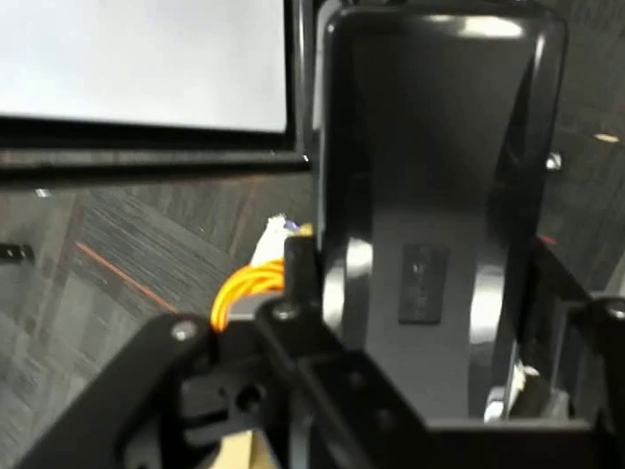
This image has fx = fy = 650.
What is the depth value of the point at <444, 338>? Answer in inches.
6.3
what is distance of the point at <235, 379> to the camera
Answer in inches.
4.6
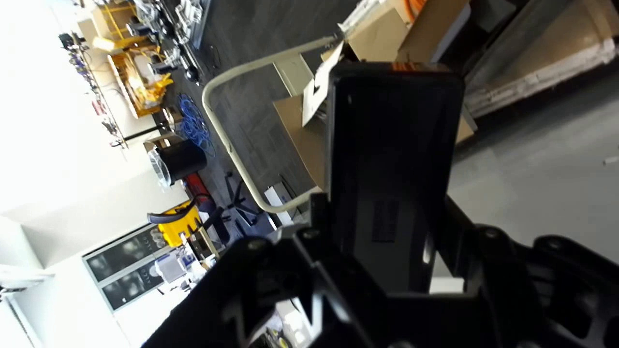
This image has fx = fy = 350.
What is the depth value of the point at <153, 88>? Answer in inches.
198.5
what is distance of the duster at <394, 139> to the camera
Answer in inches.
5.4
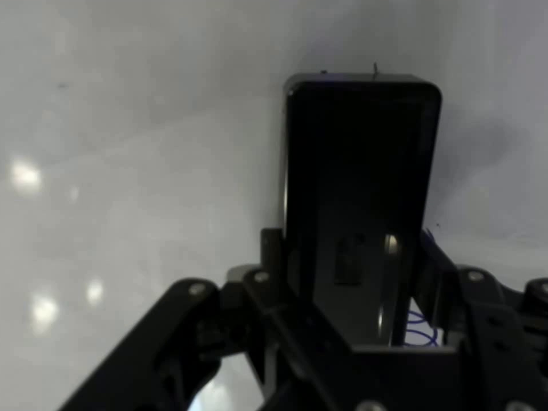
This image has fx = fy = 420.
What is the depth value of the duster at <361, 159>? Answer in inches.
5.4
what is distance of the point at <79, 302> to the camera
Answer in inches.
6.6
